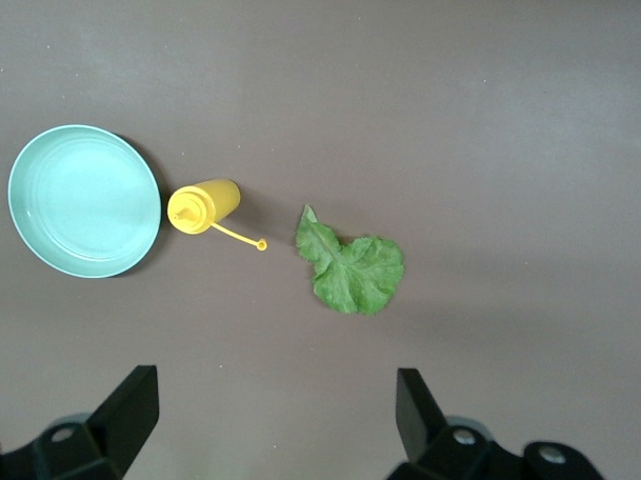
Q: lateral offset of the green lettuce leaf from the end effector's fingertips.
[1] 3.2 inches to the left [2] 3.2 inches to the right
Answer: [2] 3.2 inches to the right
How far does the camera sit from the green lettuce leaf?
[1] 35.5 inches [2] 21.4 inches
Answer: [2] 21.4 inches
